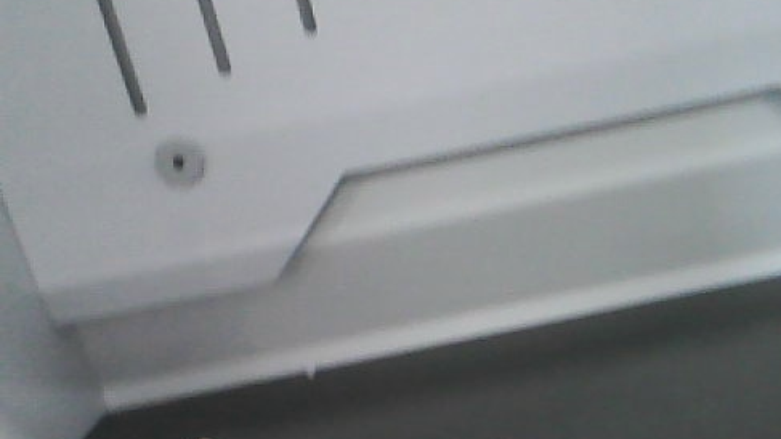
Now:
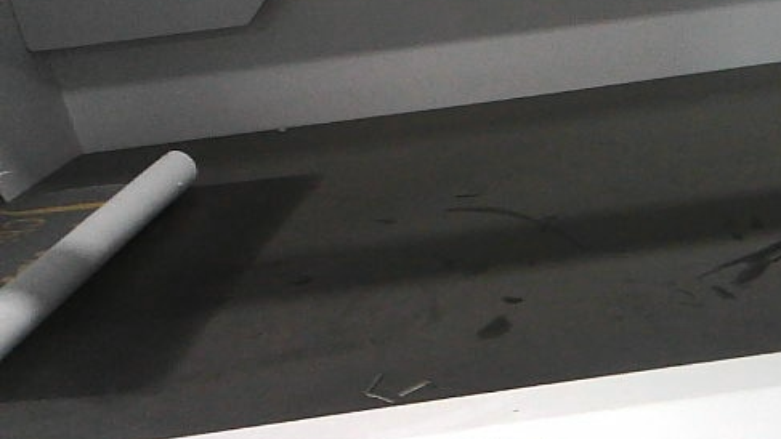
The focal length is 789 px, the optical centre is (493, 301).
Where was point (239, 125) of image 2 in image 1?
[267, 370]
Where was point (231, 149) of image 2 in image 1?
[260, 407]
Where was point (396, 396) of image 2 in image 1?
out of view
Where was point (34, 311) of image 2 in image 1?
out of view
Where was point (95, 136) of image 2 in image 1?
[121, 394]
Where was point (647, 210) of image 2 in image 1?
out of view
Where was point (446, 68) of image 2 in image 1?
[476, 297]
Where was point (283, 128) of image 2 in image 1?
[312, 370]
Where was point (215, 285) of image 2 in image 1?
out of view
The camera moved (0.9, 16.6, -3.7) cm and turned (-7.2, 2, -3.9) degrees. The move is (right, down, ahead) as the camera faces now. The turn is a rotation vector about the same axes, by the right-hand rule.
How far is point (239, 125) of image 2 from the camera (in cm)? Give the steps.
Match in image 1: (267, 370)
Lens distortion: small
Without the rotation = (267, 370) rotated by (7.2, -2, 3.9) degrees = (236, 254)
Shift in y = 254 - 125 = 129 px
Pixels from centre = 254 - 301 = -47 px
Depth = (focal length · move down - pixels from centre · move ahead) / shift = (789 · 16.6 - (-47) · (-3.7)) / 129 = (13097.4 - 173.9) / 129 = 12923.5 / 129 = 100.2 cm
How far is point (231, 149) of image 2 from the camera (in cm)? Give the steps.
Match in image 1: (260, 407)
Lens distortion: small
Without the rotation = (260, 407) rotated by (7.2, -2, 3.9) degrees = (228, 291)
Shift in y = 291 - 149 = 142 px
Pixels from centre = 291 - 301 = -10 px
Depth = (focal length · move down - pixels from centre · move ahead) / shift = (789 · 16.6 - (-10) · (-3.7)) / 142 = (13097.4 - 37) / 142 = 13060.4 / 142 = 92.0 cm
